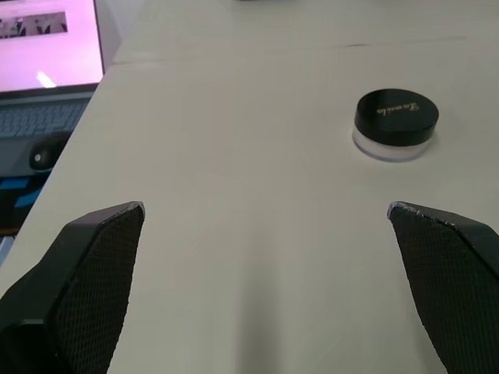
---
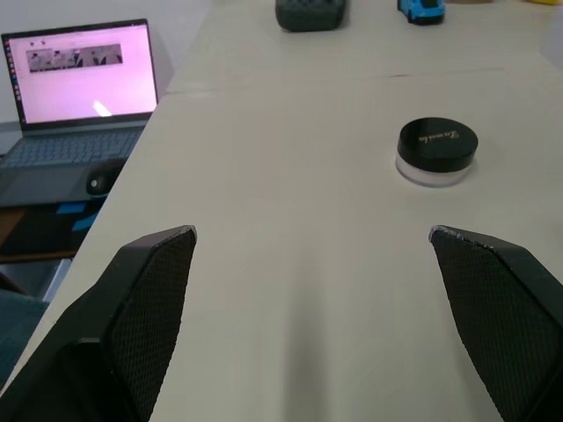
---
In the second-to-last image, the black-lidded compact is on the right.
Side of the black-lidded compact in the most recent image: right.
